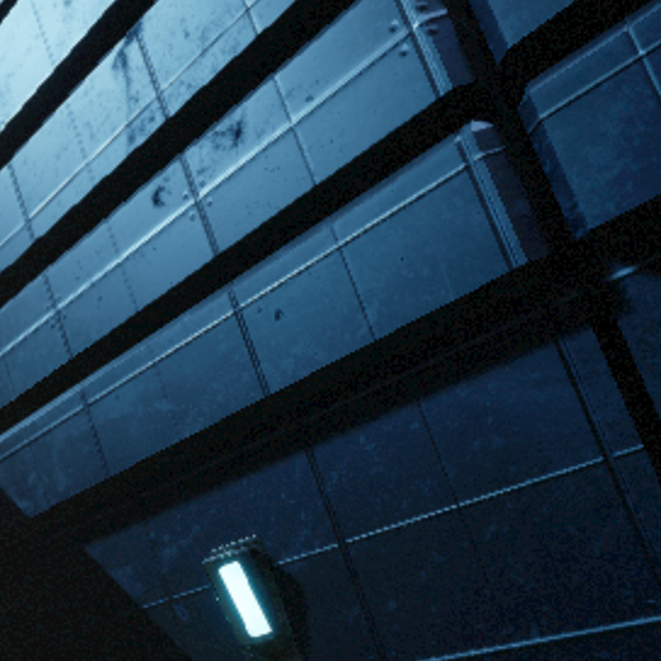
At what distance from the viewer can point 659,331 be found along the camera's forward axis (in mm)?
3795

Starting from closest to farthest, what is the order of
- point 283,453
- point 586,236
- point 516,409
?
1. point 586,236
2. point 516,409
3. point 283,453

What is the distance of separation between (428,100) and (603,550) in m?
2.30

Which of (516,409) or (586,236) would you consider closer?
(586,236)

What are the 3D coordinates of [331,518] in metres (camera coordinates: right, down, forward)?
(0.00, 1.12, 4.56)

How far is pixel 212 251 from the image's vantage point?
4.81 meters

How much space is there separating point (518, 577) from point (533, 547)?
0.17m

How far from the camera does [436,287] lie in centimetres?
408

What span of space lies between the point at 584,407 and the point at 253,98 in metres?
2.45

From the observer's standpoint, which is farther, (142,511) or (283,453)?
(142,511)

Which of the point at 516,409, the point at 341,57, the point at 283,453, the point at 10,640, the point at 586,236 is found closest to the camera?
the point at 586,236

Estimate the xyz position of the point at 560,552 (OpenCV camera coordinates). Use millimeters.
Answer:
(1083, 1098, 3927)

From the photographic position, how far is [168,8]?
199 inches

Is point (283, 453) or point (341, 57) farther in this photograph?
point (283, 453)

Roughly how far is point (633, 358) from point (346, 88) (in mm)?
1961

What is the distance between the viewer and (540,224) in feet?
13.0

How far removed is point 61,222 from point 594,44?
11.4ft

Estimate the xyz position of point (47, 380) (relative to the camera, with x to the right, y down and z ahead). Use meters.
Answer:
(-2.14, 0.37, 5.61)

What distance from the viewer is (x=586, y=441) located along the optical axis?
12.8ft

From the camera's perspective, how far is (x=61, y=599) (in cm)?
577

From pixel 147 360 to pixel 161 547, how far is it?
1.34 meters

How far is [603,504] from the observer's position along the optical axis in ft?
12.6

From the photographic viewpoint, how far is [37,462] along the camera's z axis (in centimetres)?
563
